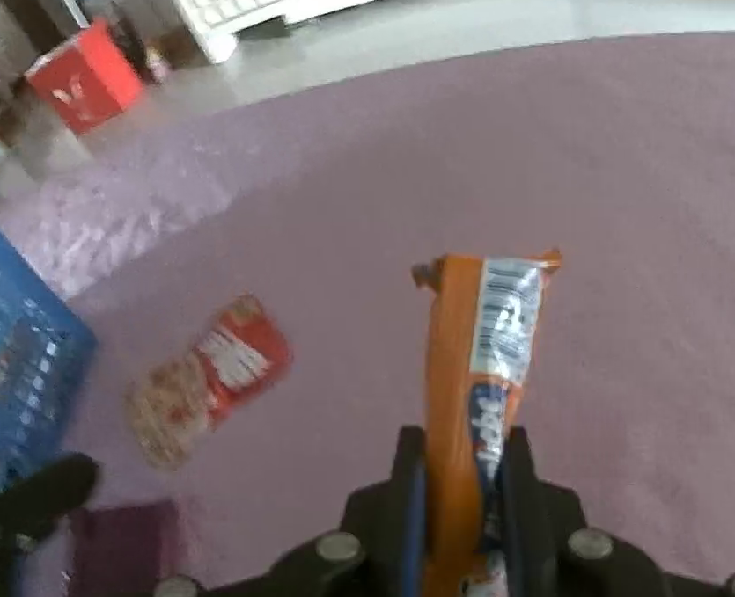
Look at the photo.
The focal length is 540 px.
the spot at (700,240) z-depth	18.6 cm
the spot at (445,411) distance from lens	9.8 cm
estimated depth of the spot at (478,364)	10.0 cm
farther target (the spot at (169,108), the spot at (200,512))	The spot at (169,108)
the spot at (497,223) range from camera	23.5 cm
